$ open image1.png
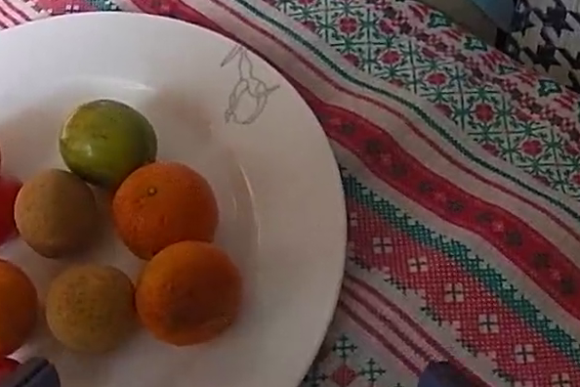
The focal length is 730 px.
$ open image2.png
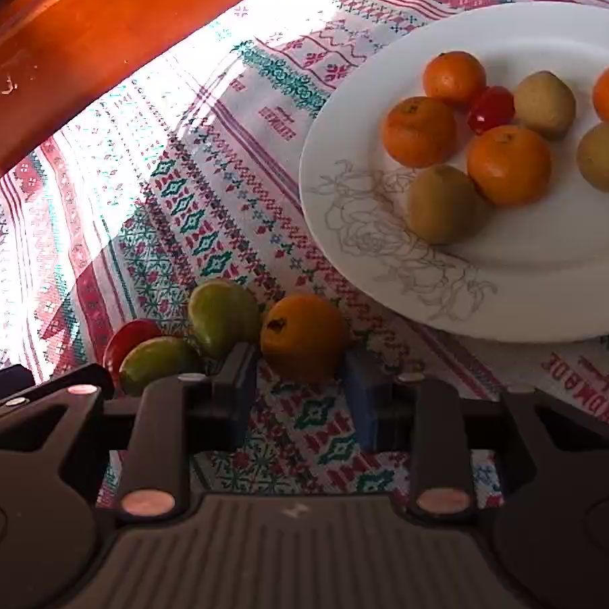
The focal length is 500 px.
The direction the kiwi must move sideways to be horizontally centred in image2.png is left.
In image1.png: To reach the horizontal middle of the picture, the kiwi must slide right.
